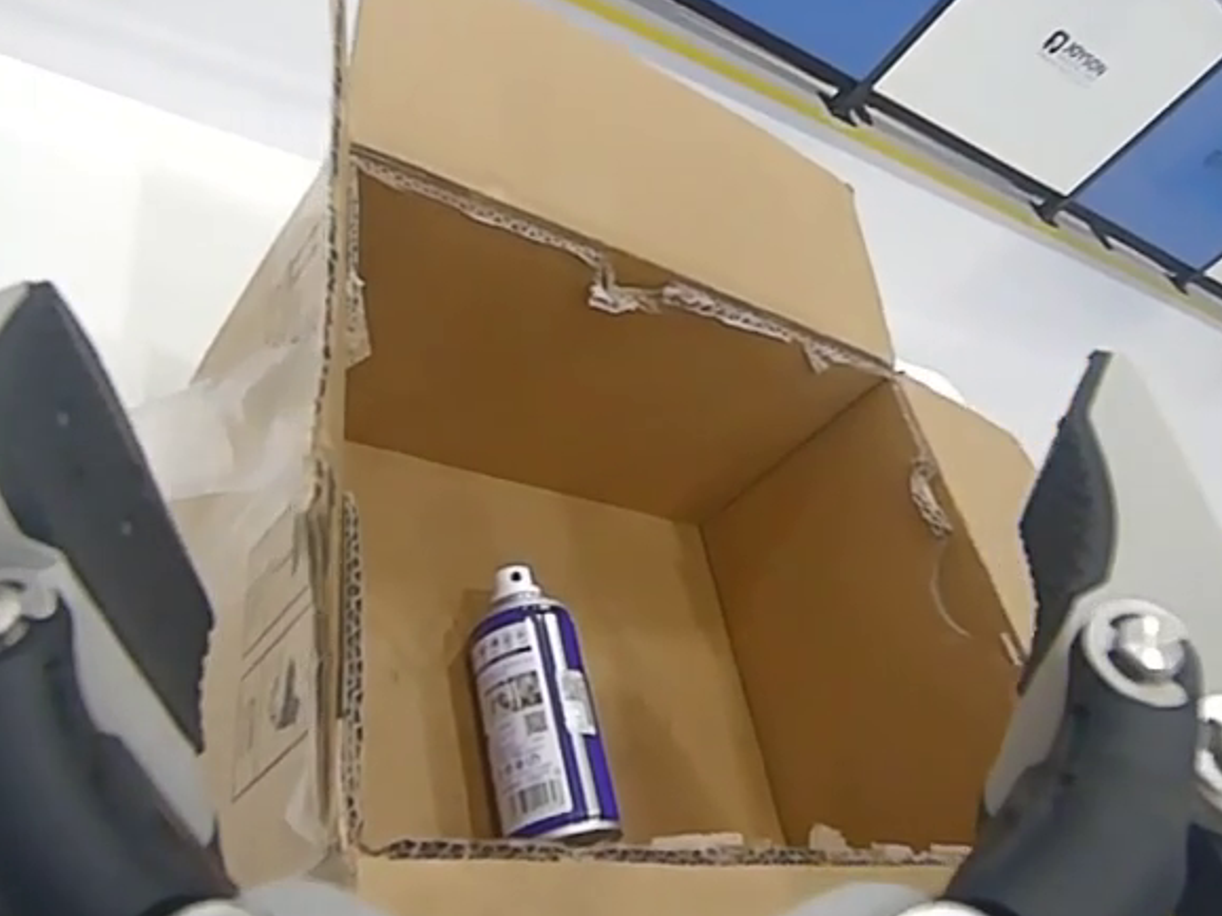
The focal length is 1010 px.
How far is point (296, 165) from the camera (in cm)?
59.4
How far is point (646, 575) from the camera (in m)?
0.528
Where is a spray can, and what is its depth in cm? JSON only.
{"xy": [545, 697], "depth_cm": 38.8}
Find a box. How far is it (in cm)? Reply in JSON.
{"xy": [562, 142], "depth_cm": 42.6}
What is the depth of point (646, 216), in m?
0.438
